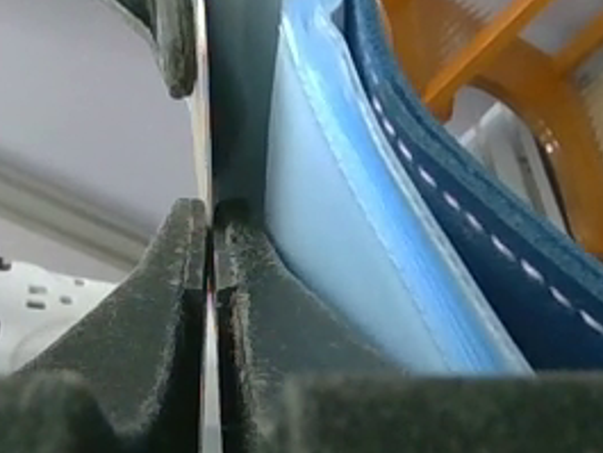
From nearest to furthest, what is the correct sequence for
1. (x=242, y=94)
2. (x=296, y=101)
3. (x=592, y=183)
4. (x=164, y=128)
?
(x=296, y=101) < (x=242, y=94) < (x=592, y=183) < (x=164, y=128)

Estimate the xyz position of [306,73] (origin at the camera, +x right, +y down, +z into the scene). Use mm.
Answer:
(0, -17, 99)

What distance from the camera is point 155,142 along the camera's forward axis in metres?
0.733

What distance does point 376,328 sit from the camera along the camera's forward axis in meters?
0.095

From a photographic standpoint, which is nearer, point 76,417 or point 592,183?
point 76,417

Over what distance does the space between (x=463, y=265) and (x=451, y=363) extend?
0.037ft

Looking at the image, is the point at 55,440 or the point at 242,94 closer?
the point at 55,440

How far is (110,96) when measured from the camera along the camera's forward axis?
27.47 inches

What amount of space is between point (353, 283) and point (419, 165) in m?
0.015

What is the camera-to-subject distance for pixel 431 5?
58.2 centimetres

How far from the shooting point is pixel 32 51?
66.4cm

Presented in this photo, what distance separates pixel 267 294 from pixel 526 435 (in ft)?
0.223

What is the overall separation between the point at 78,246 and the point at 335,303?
68.9cm

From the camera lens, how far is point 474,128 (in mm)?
740

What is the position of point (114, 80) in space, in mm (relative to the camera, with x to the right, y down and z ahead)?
(-147, -114, 687)

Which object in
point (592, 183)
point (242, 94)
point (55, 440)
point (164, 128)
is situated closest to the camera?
point (55, 440)

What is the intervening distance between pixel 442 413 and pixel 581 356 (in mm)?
62

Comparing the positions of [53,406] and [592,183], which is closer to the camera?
[53,406]

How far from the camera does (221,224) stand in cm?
13.0

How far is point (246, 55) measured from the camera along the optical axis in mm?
122

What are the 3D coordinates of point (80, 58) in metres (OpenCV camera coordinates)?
(-0.171, -0.130, 0.670)

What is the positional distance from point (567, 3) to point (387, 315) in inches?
22.99

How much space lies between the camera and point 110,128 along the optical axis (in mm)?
721
